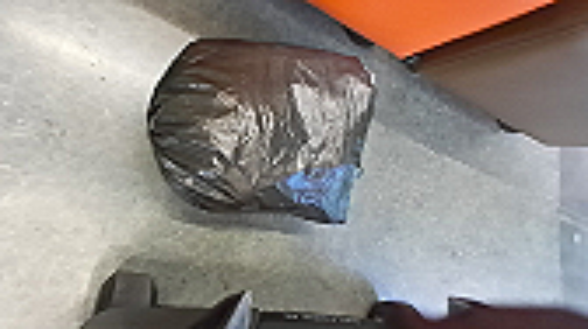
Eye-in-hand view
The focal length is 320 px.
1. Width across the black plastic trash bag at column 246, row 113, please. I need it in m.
0.318 metres
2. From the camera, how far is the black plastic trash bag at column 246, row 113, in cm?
43.2 centimetres
